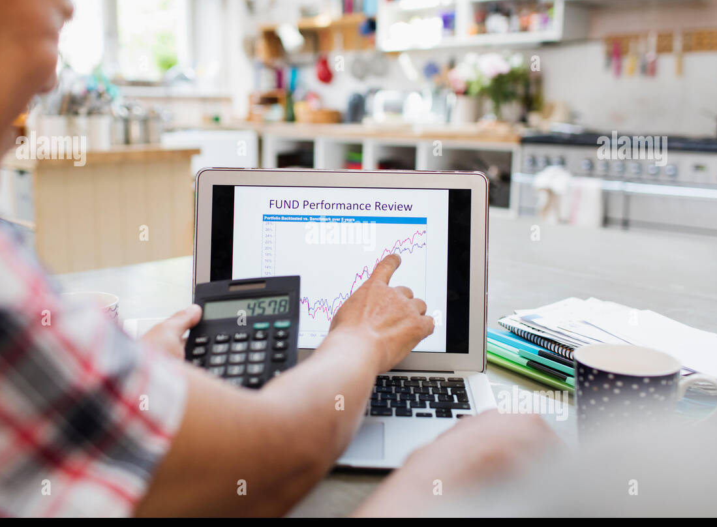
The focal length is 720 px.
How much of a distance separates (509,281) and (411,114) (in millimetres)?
3835

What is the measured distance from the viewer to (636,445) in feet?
1.88

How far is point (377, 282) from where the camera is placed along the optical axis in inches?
29.8

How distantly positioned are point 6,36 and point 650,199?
3287mm

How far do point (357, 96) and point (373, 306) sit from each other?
4705 mm

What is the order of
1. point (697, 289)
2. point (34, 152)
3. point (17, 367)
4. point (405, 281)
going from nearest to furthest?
point (17, 367) → point (405, 281) → point (697, 289) → point (34, 152)

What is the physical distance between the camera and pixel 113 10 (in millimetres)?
5379

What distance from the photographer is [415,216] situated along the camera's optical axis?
2.94ft

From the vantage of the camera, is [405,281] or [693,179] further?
[693,179]

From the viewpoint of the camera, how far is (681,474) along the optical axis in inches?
21.2

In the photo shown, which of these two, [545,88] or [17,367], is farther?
[545,88]

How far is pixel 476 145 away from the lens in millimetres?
3944

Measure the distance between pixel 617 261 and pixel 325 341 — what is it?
102 cm

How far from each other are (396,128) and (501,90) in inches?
27.7

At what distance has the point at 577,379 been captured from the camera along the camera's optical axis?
0.68m

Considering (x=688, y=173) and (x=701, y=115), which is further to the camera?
(x=701, y=115)

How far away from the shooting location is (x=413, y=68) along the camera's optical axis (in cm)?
506

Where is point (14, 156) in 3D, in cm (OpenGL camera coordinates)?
(-128, 40, -265)

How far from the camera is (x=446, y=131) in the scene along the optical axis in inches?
163

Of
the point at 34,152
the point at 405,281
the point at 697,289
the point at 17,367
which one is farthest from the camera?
the point at 34,152

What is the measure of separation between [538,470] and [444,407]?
0.18 meters

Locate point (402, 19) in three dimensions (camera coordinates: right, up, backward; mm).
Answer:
(296, 1660, -4905)

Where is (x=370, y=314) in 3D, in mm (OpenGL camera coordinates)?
(12, -51, -713)
